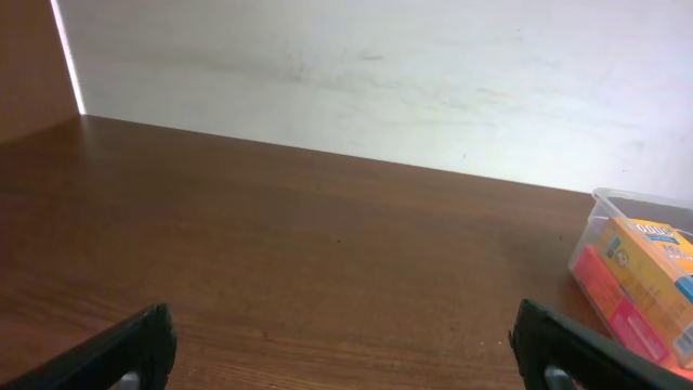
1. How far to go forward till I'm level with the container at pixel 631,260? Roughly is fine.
The along-axis distance from the fingertips to the container at pixel 631,260 works out to 19 cm.
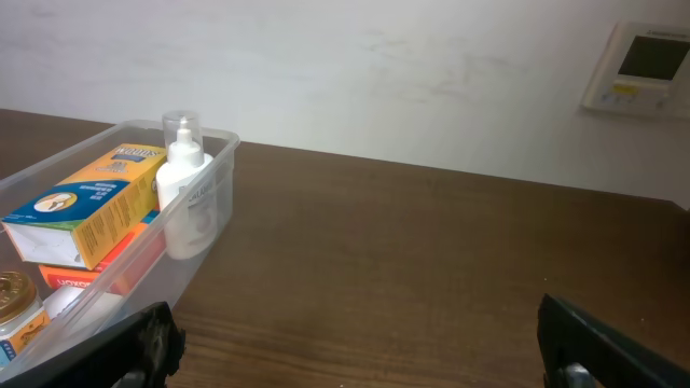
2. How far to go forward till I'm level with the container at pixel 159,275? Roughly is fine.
The along-axis distance from the fingertips to the container at pixel 159,275 works out to 14 cm.
